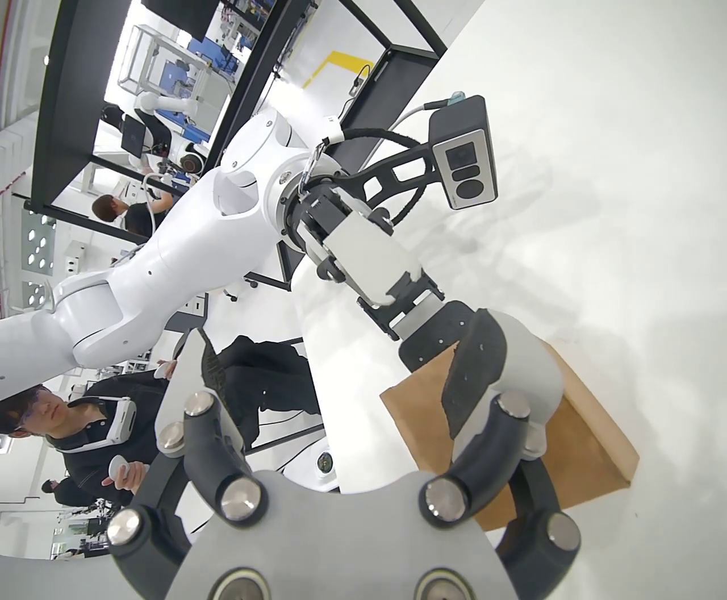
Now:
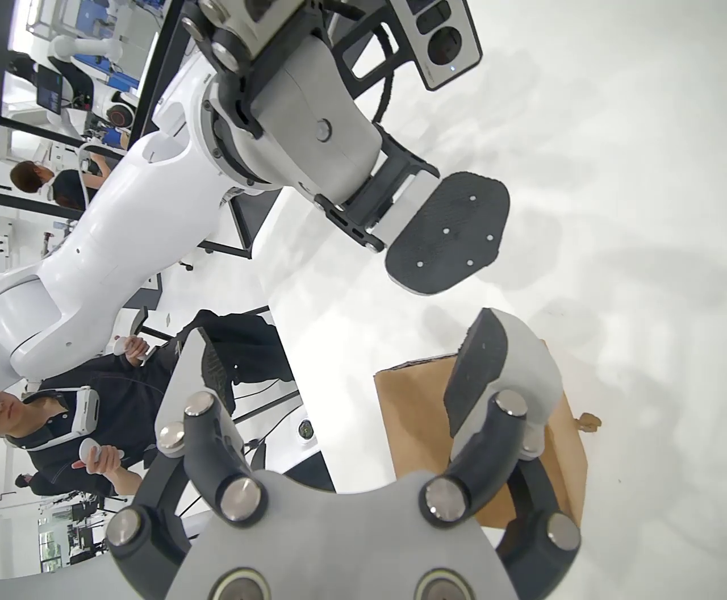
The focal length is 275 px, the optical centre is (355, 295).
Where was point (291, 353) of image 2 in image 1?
[317, 375]
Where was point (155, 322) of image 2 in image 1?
hidden
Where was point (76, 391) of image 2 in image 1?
[117, 400]
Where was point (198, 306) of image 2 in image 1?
[237, 332]
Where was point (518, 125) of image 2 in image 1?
[533, 169]
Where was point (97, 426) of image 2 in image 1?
[130, 437]
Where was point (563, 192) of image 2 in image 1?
[576, 228]
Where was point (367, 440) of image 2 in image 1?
[382, 465]
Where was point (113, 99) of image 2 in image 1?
[187, 149]
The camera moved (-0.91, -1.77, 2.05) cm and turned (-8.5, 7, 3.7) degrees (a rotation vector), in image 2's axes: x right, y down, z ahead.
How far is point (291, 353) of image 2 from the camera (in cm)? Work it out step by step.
Match in image 1: (317, 375)
Lens distortion: small
Without the rotation = (317, 375) rotated by (8.5, -7, -3.7) degrees = (288, 337)
Parallax in y = 337 - 353 = -16 px
Pixels from centre = 337 - 295 = 42 px
Depth = (focal length * move down - pixels from centre * move ahead) / parallax = (275 * (-1.77) - 42 * 2.05) / (-16) = (-486.75 - 86.1) / (-16) = -572.85 / (-16) = 35.8 cm
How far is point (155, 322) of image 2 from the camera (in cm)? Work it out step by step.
Match in image 1: hidden, so can't triangulate
Estimated depth ≈ 237.6 cm
